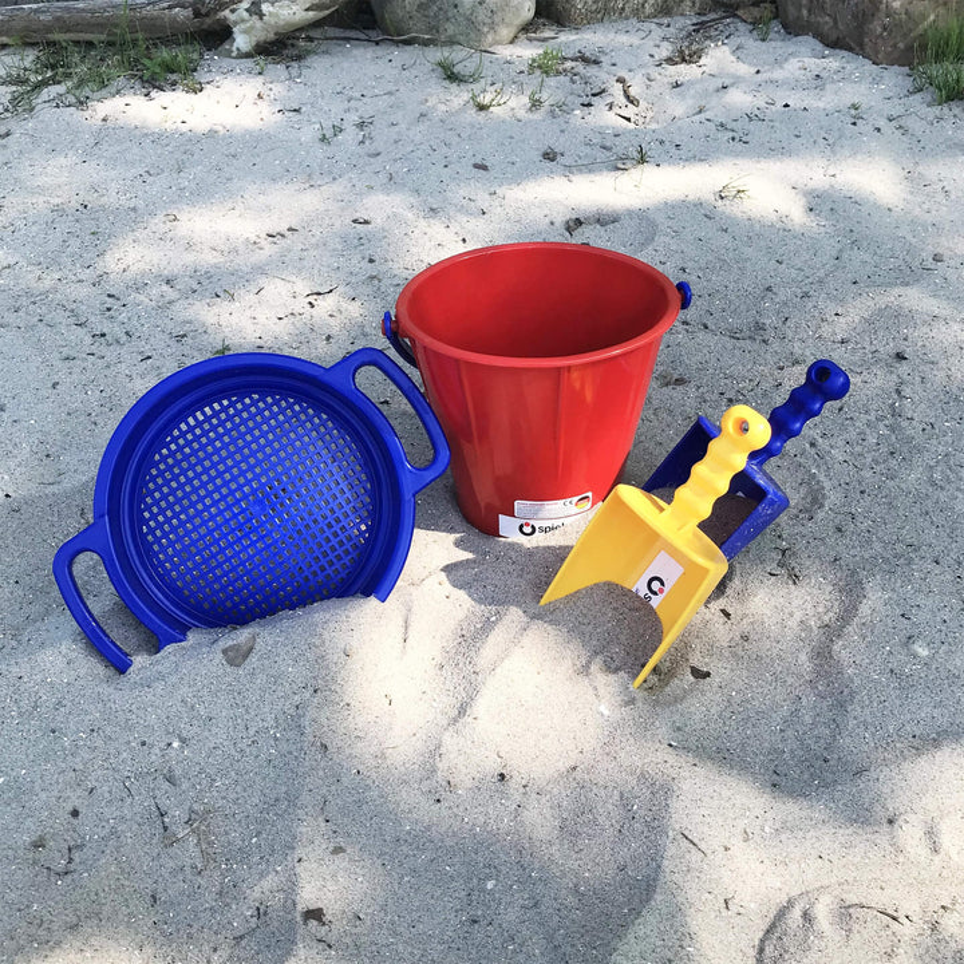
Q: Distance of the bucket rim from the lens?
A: 36.5 in.
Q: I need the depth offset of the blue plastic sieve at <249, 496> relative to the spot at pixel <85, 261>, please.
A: -14.6 in.
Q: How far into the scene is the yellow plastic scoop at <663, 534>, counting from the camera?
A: 36.6 in.
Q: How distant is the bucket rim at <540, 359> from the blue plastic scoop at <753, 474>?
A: 6.9 in.
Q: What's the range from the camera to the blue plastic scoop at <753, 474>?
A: 38.4 in.
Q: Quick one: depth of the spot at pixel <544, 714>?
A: 36.2 in.
